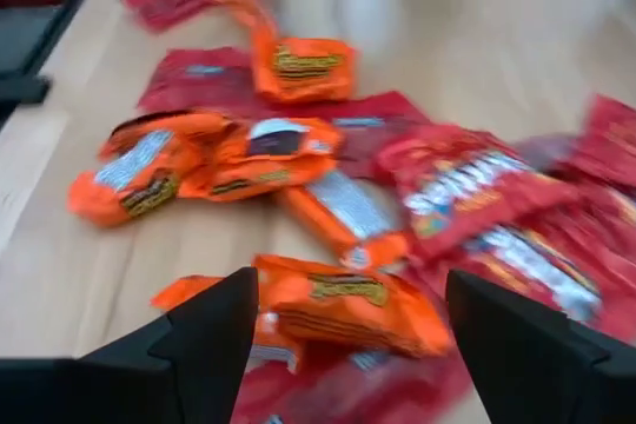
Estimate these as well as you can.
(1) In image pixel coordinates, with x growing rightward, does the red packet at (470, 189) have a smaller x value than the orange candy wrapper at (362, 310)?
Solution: no
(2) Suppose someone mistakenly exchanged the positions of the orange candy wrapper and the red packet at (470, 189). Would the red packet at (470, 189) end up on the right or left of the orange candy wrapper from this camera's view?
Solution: left
